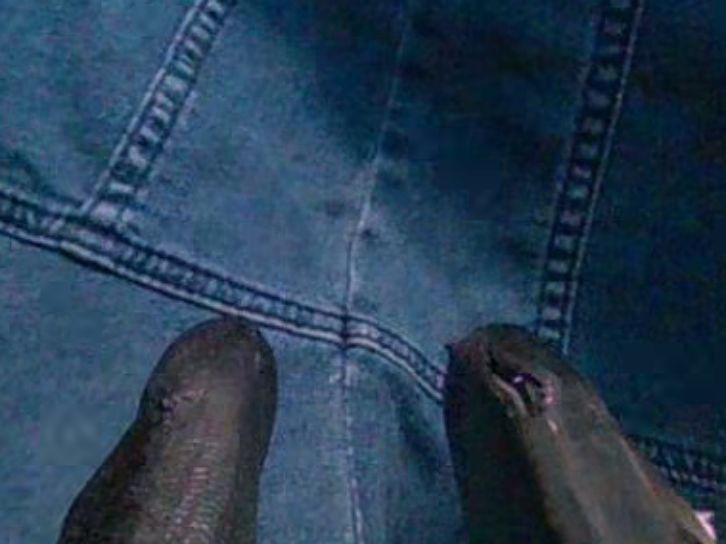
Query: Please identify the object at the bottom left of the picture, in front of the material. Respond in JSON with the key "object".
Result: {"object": "dark gripper finger with a rounded tip"}
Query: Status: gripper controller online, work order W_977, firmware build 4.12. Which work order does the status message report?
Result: The status message reports work order W_977.
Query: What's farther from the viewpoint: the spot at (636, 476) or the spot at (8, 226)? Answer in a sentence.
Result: The spot at (8, 226) is farther.
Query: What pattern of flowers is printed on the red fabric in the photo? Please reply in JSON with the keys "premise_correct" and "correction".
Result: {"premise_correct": false, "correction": "The fabric is blue, and it has stitched seams rather than a printed floral pattern."}
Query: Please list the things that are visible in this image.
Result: Blue denim with seams, two dark gripper fingers
